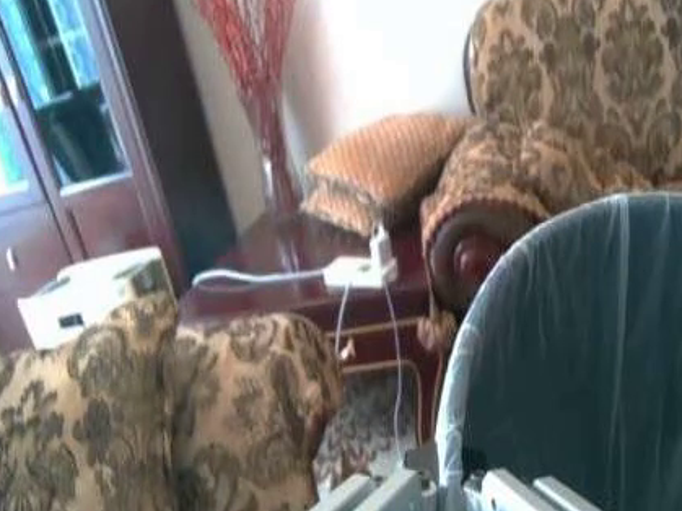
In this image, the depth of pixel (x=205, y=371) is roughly 94.9 centimeters.
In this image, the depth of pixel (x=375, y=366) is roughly 153.5 centimeters.
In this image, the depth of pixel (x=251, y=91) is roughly 206.1 centimeters.
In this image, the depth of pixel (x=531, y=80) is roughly 166.3 centimeters.
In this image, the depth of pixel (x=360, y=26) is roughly 211.0 centimeters.
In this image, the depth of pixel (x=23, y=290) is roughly 238.9 centimeters.
